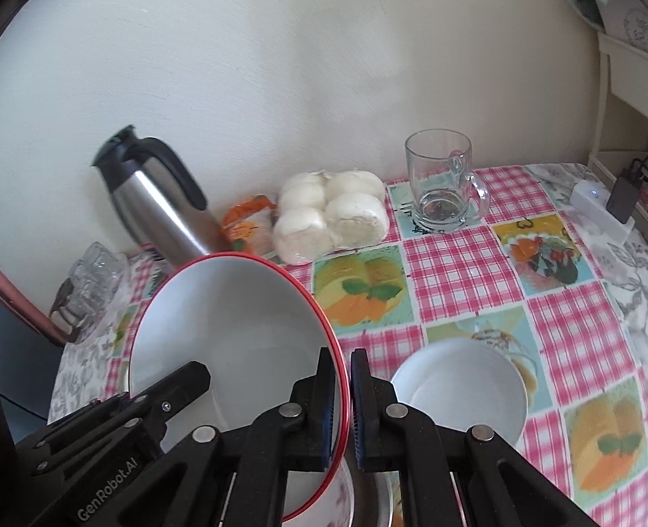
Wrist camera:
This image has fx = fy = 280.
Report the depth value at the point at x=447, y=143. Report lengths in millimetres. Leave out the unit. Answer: 300
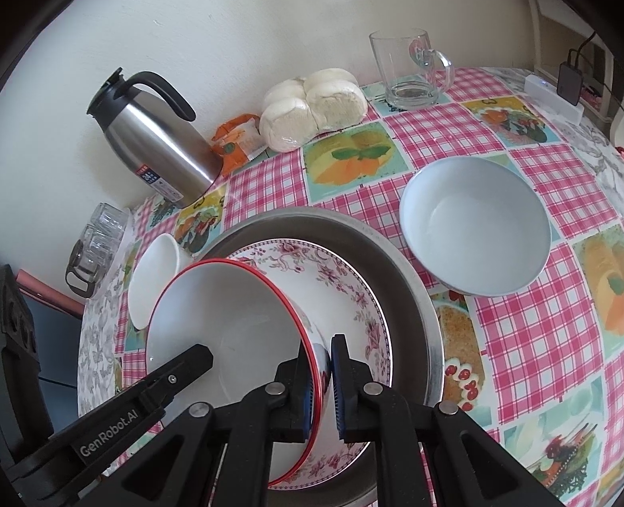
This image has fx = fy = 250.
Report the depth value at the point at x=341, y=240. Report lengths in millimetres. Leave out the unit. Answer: 159
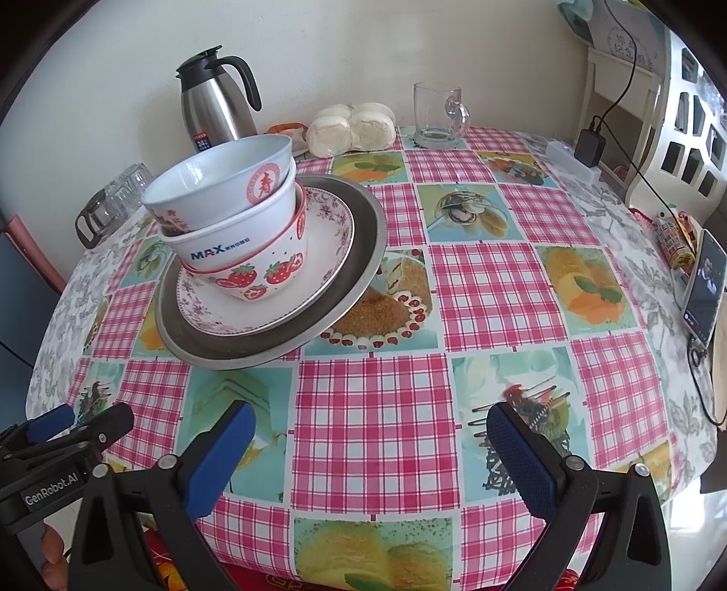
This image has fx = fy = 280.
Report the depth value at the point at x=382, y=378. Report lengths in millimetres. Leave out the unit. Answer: 216
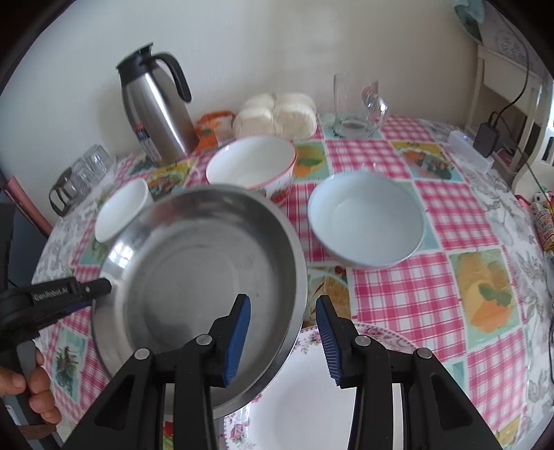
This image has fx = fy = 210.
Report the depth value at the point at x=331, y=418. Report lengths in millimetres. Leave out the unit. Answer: 130
